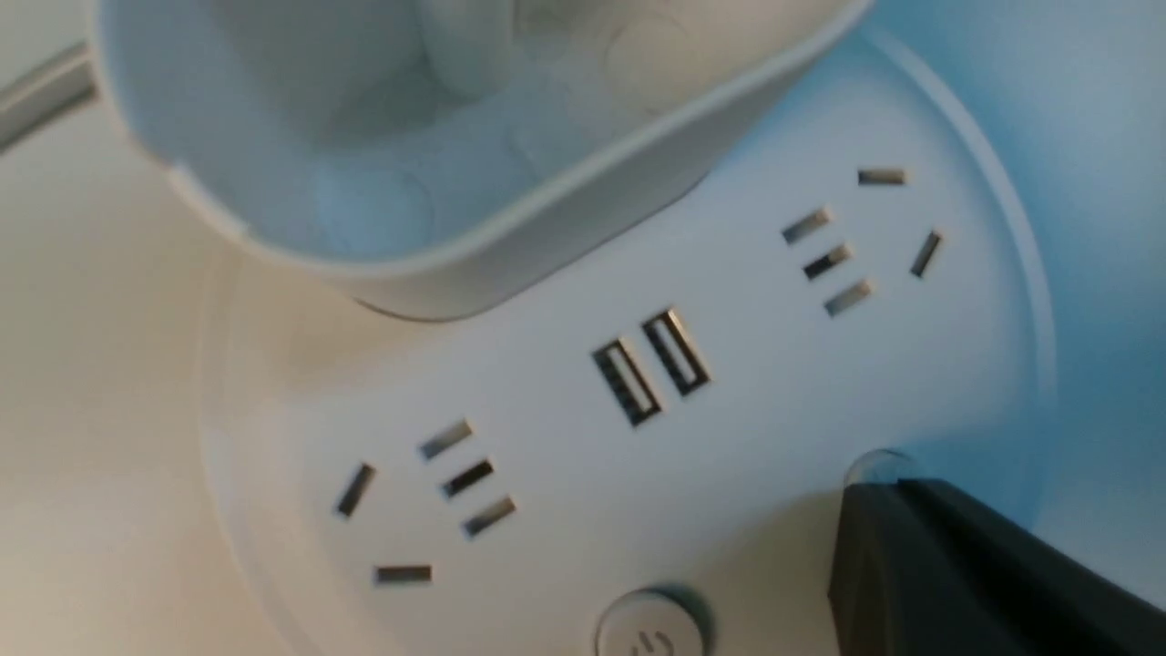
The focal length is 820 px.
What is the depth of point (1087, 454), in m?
0.159
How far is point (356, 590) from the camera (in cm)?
11.8
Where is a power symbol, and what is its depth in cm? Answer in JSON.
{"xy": [652, 628], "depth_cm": 12.0}
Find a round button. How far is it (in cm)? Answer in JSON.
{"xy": [870, 466], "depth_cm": 12.4}
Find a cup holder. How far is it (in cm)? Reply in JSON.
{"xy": [566, 192], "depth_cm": 7.7}
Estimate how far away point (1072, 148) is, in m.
0.160
